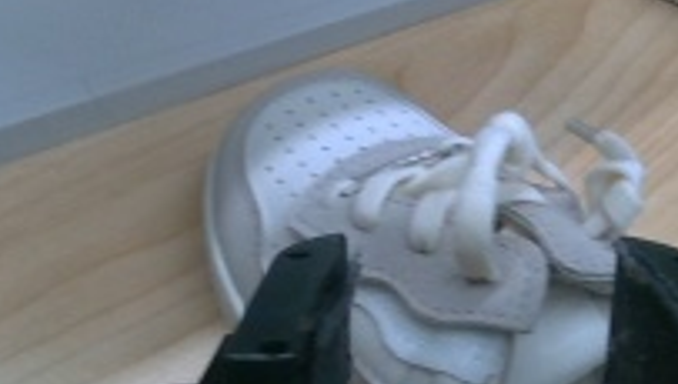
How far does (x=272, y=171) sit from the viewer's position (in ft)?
0.547

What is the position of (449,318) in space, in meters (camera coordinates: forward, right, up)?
(0.103, 0.016, -0.018)

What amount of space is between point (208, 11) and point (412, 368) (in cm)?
16.9

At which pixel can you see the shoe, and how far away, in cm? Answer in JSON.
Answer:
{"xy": [439, 355], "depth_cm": 10.3}

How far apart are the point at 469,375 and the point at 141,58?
0.164m

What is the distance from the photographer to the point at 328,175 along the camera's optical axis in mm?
157

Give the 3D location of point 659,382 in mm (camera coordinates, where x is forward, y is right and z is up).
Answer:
(82, 38, -23)

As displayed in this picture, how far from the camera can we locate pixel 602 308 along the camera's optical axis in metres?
0.111

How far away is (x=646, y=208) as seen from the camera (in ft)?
0.716

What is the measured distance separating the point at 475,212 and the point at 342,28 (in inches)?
6.04

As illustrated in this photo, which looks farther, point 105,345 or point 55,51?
point 55,51

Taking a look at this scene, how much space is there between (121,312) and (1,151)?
60 mm

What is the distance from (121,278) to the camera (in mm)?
191

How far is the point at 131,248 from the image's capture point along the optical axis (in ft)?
0.646

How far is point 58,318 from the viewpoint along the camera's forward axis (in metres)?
0.183

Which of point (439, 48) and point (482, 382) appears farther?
point (439, 48)

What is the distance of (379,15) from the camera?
0.822 feet
